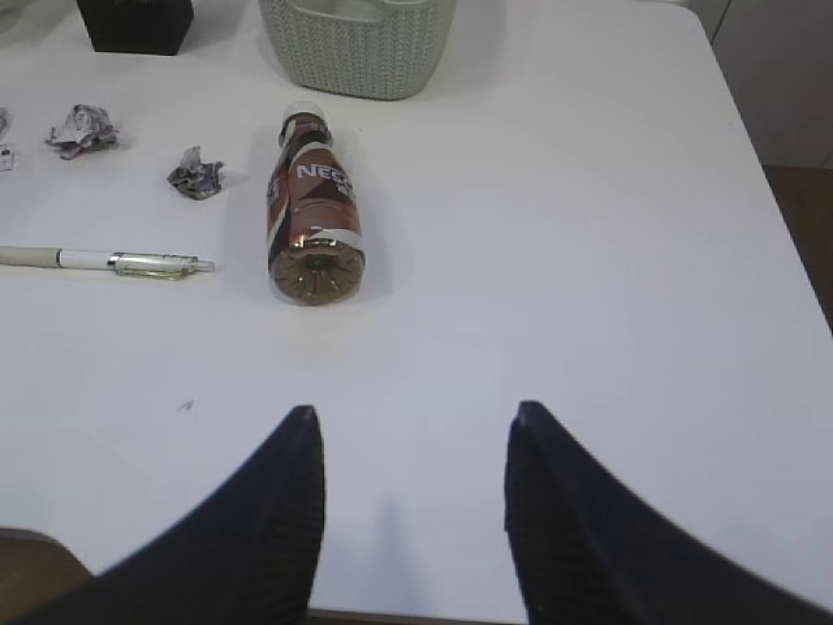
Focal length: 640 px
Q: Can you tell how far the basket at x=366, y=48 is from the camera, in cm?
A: Close to 49.2 cm.
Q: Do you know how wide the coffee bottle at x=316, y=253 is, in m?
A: Approximately 0.052 m.
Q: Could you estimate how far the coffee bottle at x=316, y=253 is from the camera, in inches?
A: I'd say 14.4 in.
